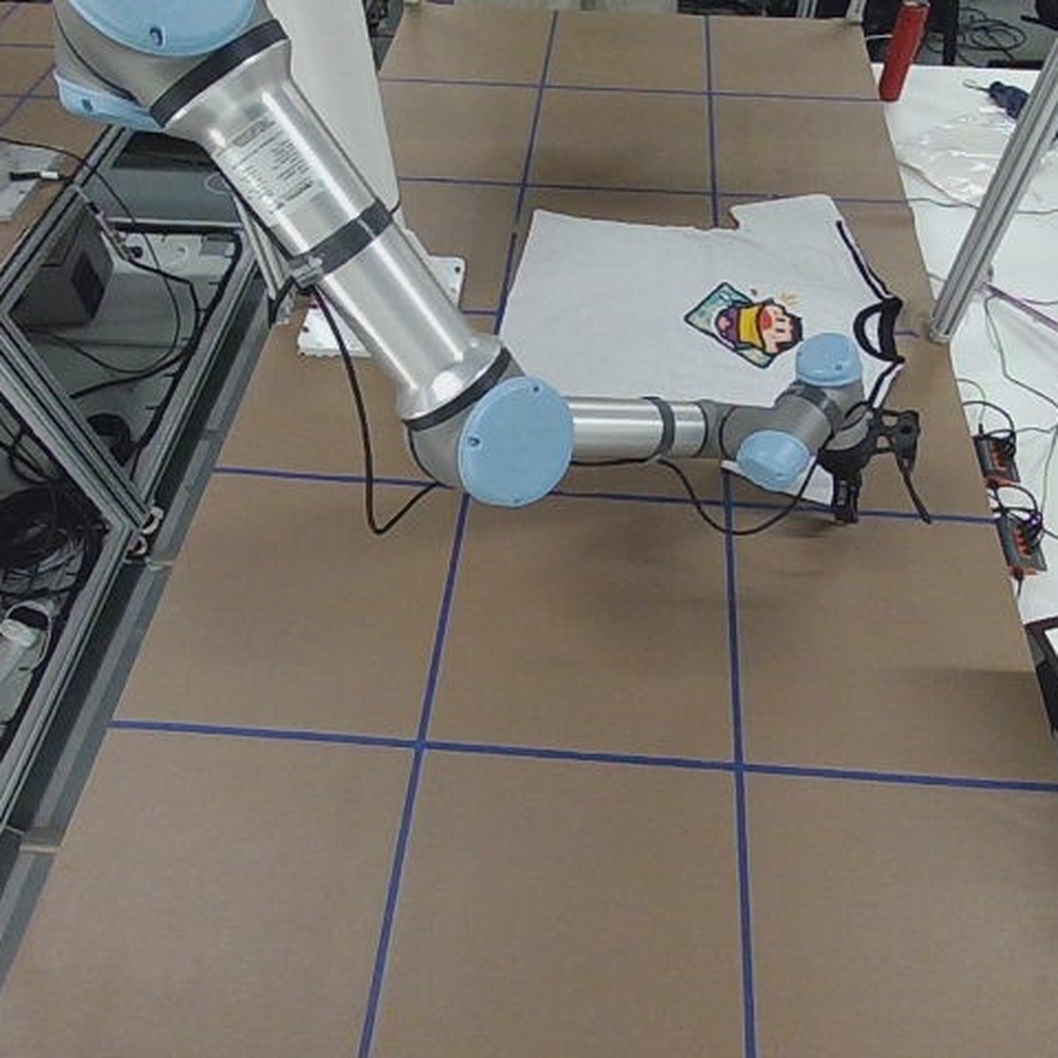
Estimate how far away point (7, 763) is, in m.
1.717
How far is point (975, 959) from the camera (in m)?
0.884
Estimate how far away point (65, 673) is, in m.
1.887
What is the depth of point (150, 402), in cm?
231.1
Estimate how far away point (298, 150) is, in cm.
59.9
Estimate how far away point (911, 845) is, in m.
0.953
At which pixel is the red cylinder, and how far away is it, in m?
(909, 34), 1.979 m
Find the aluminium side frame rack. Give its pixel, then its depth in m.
(34, 415), 1.733 m
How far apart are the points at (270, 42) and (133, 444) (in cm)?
192.4
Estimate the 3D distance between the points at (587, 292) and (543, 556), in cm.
57.9
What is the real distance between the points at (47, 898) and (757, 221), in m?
1.574
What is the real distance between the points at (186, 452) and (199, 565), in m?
1.355
